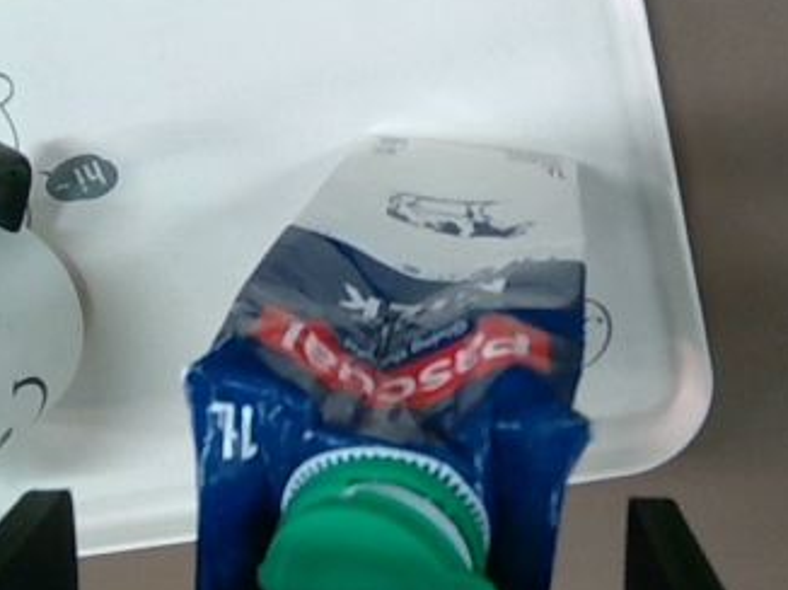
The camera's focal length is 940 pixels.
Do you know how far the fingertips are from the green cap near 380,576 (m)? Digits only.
0.039
